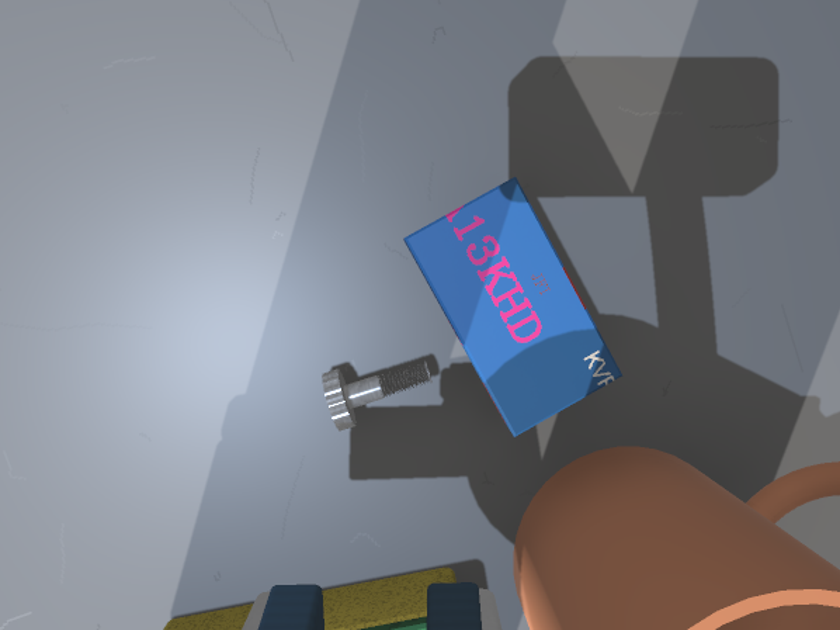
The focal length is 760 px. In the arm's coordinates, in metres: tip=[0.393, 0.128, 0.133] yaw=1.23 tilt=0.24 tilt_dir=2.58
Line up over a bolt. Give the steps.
Bolt: at (367, 391)
Going straight down, the gripper lands at: (387, 421)
Error right in the image ≈ -0.006 m
Error up in the image ≈ 0.013 m
Image right, in the arm's axes = (cos(yaw), sin(yaw)) = (cos(1.23), sin(1.23)) = (0.334, 0.942)
Image up, in the arm's axes = (-sin(yaw), cos(yaw)) = (-0.942, 0.334)
Move = error right × image right + error up × image up = -0.006 × (0.334, 0.942) + 0.013 × (-0.942, 0.334) = (-0.014, -0.001) m
New position = tip + move = (0.393, 0.128) + (-0.014, -0.001) = (0.379, 0.127) m
Length of the move = √((-0.014)² + (-0.001)²) = 0.014 m
Lined up already (within 0.02 m)? 0.014 < 0.02, so yes
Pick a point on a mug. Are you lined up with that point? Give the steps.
Mug: at (688, 550)
Going straight down, the gripper lands at: (387, 421)
Error right in the image ≈ 0.070 m
Error up in the image ≈ -0.011 m
Image right, in the arm's axes = (cos(yaw), sin(yaw)) = (cos(1.23), sin(1.23)) = (0.334, 0.942)
Image up, in the arm's axes = (-sin(yaw), cos(yaw)) = (-0.942, 0.334)
Move = error right × image right + error up × image up = 0.070 × (0.334, 0.942) + (-0.011) × (-0.942, 0.334) = (0.034, 0.062) m
New position = tip + move = (0.393, 0.128) + (0.034, 0.062) = (0.427, 0.190) m
Length of the move = √(0.034² + 0.062²) = 0.071 m
Lined up (within 0.02 m)? 0.071 ≥ 0.02, so no
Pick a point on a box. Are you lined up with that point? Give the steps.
Box: at (513, 307)
Going straight down, the gripper lands at: (387, 421)
Error right in the image ≈ 0.039 m
Error up in the image ≈ 0.040 m
Image right, in the arm's axes = (cos(yaw), sin(yaw)) = (cos(1.23), sin(1.23)) = (0.334, 0.942)
Image up, in the arm's axes = (-sin(yaw), cos(yaw)) = (-0.942, 0.334)
Move = error right × image right + error up × image up = 0.039 × (0.334, 0.942) + 0.040 × (-0.942, 0.334) = (-0.025, 0.050) m
New position = tip + move = (0.393, 0.128) + (-0.025, 0.050) = (0.368, 0.178) m
Length of the move = √((-0.025)² + 0.050²) = 0.056 m
Lined up (within 0.02 m)? 0.056 ≥ 0.02, so no
